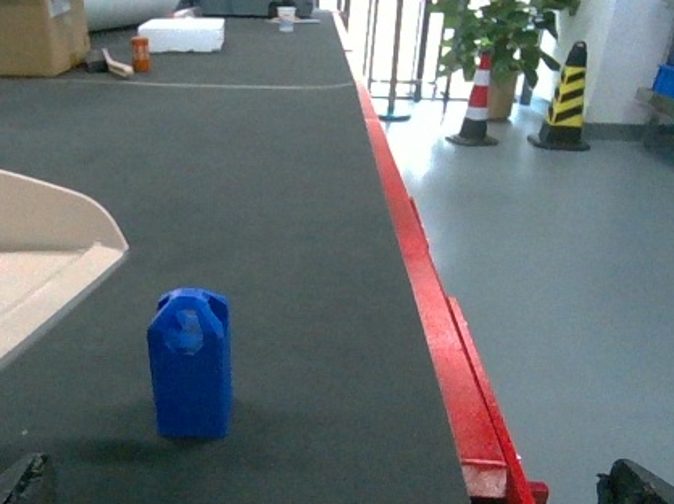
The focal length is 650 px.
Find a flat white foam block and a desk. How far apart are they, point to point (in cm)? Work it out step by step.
Flat white foam block: at (183, 36), depth ≈ 196.9 cm
Desk: at (263, 202), depth ≈ 83.7 cm
Difference across the image ≈ 71.9 cm
Depth difference = 196.9 - 83.7 = 113.2 cm
Distance = √(difference across the image² + depth difference²) = √(71.9² + 113.2²) = 134.1 cm
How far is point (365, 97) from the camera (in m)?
1.423
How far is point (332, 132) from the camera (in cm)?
113.7
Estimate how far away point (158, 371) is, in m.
0.401
